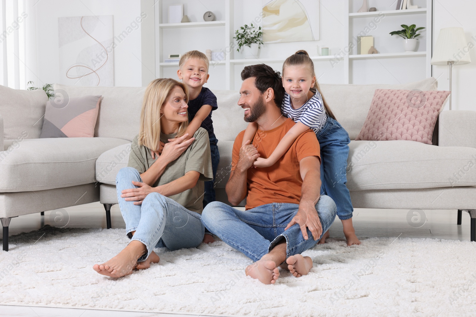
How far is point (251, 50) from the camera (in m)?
4.461
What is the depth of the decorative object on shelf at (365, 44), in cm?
427.0
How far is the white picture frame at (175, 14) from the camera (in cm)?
470.7
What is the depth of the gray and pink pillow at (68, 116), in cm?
251.8
